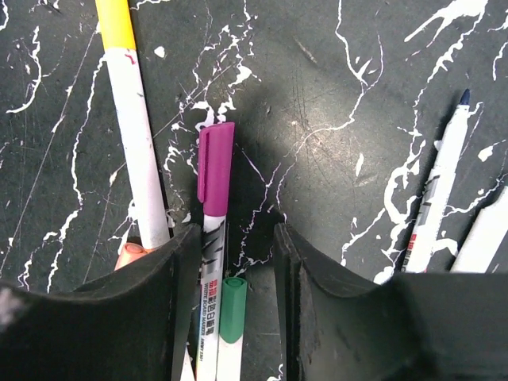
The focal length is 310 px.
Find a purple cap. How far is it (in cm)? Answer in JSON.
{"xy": [216, 138], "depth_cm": 13.0}
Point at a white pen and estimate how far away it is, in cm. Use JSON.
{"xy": [440, 182], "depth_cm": 14.0}
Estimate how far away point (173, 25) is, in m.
0.132
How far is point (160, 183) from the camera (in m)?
0.147
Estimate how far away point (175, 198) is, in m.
0.149
